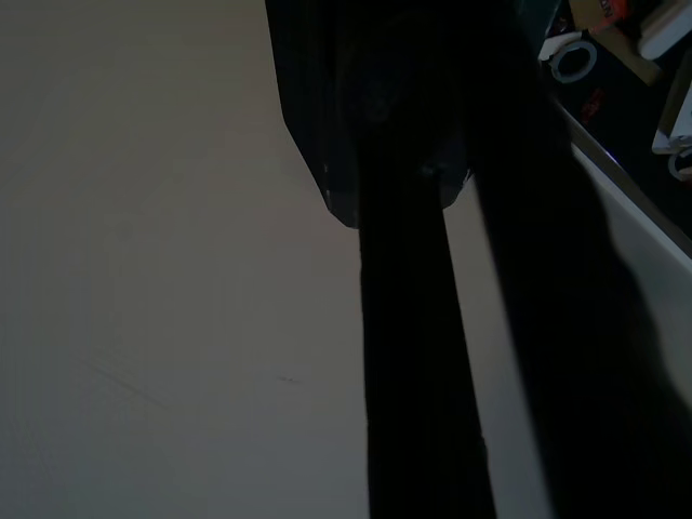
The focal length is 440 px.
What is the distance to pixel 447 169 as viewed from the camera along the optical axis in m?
0.073
